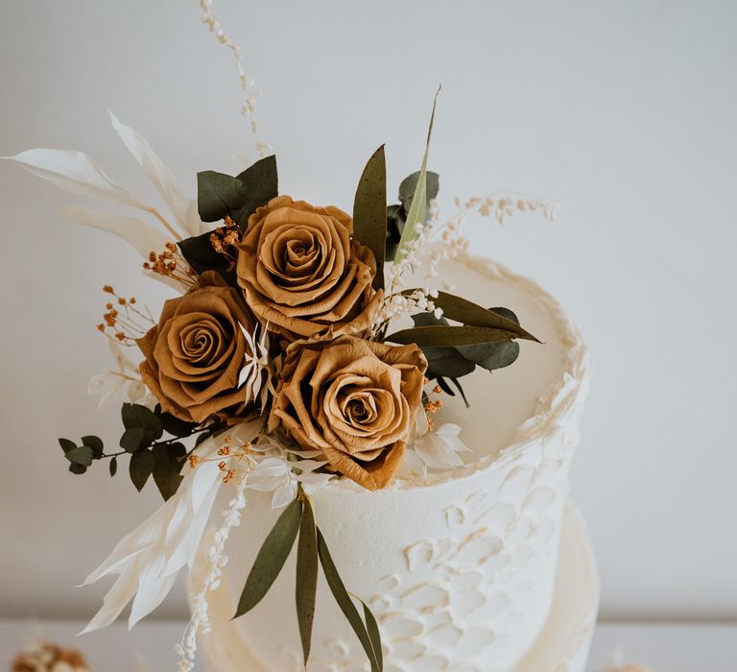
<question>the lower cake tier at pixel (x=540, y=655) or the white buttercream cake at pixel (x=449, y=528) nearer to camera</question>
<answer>the white buttercream cake</answer>
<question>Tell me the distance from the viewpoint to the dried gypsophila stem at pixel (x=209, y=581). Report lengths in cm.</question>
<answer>around 36.3 cm</answer>
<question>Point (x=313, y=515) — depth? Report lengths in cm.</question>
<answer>around 39.2 cm</answer>
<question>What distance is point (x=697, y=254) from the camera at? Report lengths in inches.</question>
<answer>around 21.9 in</answer>
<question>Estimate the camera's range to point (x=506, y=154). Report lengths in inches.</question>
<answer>around 20.5 in</answer>
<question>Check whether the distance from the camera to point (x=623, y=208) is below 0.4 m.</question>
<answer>no</answer>
